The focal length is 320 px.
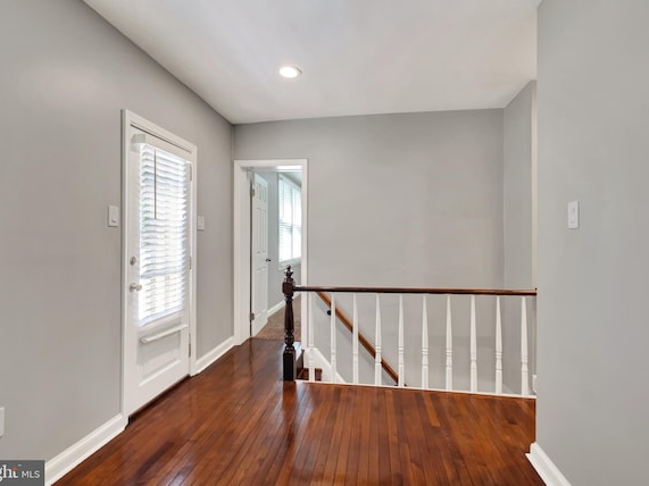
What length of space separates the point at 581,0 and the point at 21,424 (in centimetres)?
305

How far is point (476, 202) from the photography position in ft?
10.4

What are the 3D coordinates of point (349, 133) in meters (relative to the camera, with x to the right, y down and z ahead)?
(0.26, -1.15, 3.36)

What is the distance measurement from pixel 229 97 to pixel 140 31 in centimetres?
94

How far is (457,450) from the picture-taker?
1.75 m

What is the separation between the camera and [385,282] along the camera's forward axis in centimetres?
331

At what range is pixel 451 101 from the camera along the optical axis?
2967 millimetres

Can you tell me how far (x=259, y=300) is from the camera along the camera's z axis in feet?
13.4

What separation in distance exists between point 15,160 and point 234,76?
1.58 m

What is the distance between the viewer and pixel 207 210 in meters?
3.04

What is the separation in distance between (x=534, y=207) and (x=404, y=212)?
1139 millimetres

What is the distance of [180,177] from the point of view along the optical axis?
2.63 meters

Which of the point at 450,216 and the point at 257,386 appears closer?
the point at 257,386

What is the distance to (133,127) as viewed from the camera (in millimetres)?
2099

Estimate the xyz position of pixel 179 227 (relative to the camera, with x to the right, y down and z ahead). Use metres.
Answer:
(-1.18, -0.12, 2.63)

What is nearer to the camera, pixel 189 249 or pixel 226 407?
pixel 226 407

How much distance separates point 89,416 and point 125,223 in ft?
3.64

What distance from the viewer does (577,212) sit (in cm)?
136

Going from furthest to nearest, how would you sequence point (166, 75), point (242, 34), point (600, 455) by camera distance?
point (166, 75) > point (242, 34) > point (600, 455)

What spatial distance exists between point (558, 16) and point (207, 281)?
3052mm

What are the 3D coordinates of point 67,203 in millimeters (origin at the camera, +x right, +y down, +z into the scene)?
(-1312, -200, 1656)

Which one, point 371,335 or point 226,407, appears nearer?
point 226,407

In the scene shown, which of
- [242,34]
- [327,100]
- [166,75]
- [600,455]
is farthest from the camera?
[327,100]
